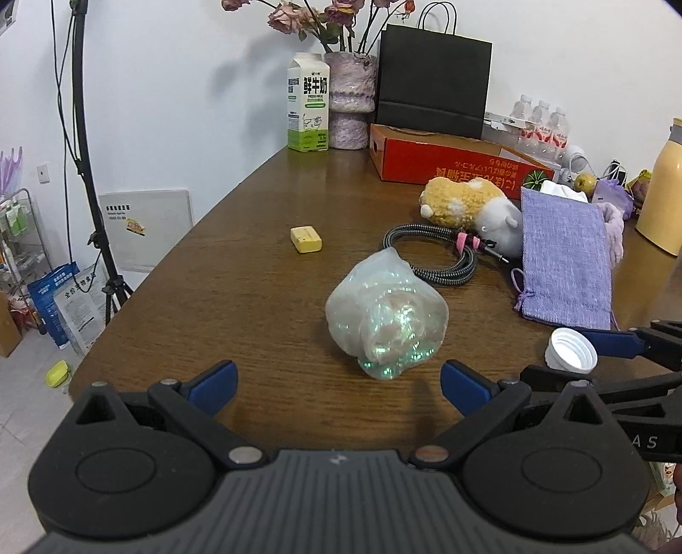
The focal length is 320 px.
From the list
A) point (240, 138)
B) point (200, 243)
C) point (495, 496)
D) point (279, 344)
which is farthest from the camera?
point (240, 138)

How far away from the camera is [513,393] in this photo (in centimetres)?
8.3

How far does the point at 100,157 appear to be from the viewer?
0.84 metres

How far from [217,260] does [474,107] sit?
0.68 m

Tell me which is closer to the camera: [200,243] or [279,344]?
[279,344]

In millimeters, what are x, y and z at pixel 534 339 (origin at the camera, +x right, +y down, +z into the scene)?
(146, 41, 204)

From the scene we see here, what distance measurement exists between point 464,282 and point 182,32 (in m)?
0.99

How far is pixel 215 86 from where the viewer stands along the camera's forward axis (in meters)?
0.73

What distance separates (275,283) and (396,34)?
0.67 meters

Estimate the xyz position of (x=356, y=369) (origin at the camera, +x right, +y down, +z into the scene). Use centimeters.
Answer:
(1.0, 4.9, 18.0)

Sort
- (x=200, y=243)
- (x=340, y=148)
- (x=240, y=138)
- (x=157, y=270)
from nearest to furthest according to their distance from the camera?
(x=157, y=270) → (x=200, y=243) → (x=340, y=148) → (x=240, y=138)

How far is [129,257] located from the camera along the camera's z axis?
1065 mm

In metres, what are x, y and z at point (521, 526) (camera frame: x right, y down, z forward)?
(0.030, 0.040, 0.034)

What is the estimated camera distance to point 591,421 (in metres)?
0.06

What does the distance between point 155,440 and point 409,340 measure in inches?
4.83

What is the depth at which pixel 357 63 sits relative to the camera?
583mm

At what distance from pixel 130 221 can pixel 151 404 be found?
1.18 meters

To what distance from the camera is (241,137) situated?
814 mm

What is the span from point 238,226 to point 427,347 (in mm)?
245

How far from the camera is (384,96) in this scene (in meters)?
0.64

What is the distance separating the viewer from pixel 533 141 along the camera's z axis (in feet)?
2.26

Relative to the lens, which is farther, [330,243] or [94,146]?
[94,146]

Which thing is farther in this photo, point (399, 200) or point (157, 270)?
point (399, 200)
